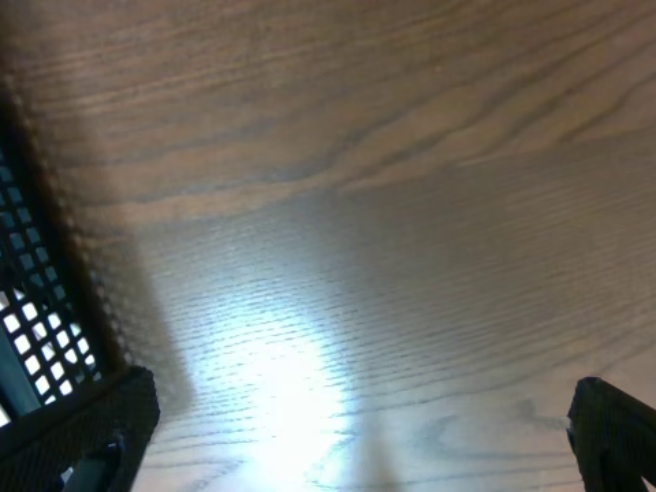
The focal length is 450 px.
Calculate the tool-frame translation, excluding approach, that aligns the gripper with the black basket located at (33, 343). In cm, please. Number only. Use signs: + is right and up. -17.8, -7.7
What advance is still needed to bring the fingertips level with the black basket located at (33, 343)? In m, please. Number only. 0.122
